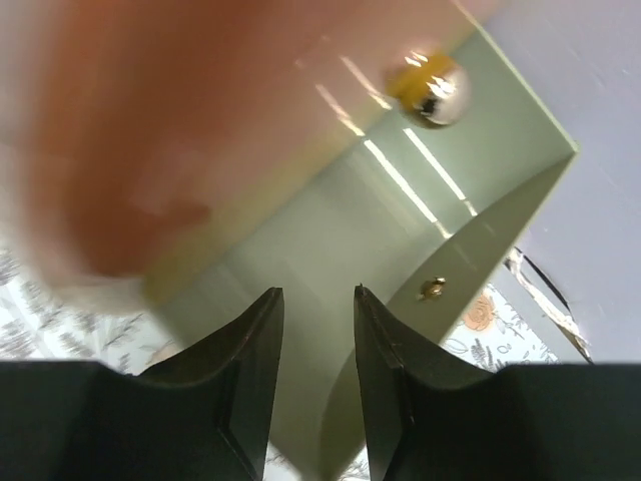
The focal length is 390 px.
### how far away is the point at (x=465, y=126) from the camera in this shot
In centimetres, please. Round it.
~22 cm

### Quick one: depth of the point at (x=223, y=384)? In centimetres, please. Round it.
~6 cm

### Tell me which of the point at (x=22, y=464) and the point at (x=536, y=50) sits nearer to the lens.
The point at (x=22, y=464)

### What is the distance between the point at (x=450, y=132) and the point at (x=393, y=199), measured point to point? In centimetres, please. Round it.
~5 cm

